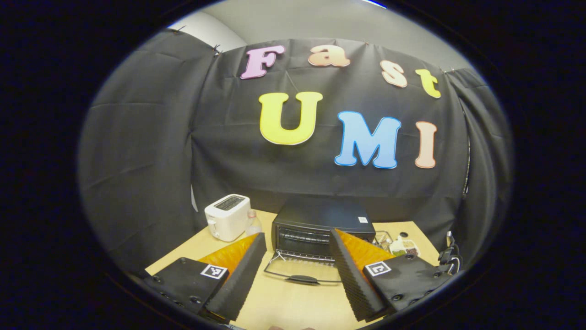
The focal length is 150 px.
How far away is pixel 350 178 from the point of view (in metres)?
0.74

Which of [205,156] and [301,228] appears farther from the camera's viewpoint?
[205,156]

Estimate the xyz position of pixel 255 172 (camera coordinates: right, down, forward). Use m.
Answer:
(-0.221, 0.029, 0.832)

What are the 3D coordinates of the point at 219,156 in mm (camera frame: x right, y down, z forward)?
(-473, -86, 862)

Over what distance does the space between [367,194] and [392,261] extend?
0.76 metres

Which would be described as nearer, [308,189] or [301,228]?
[301,228]

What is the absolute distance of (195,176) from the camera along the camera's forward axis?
2.921 ft

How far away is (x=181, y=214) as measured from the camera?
741 mm

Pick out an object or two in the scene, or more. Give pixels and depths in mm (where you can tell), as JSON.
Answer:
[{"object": "oven", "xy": [320, 224], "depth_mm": 442}, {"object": "table", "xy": [293, 307]}, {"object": "open door", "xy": [302, 277], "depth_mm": 362}]

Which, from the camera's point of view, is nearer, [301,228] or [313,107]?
[301,228]

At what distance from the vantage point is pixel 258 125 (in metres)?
0.78

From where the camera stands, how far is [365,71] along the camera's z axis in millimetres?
591

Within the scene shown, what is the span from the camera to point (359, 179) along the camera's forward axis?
0.73 meters

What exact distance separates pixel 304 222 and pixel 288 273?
23.1cm

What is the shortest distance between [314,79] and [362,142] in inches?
18.67

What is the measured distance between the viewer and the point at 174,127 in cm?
66.9

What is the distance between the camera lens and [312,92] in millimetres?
685

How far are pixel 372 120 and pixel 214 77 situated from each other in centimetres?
111.8
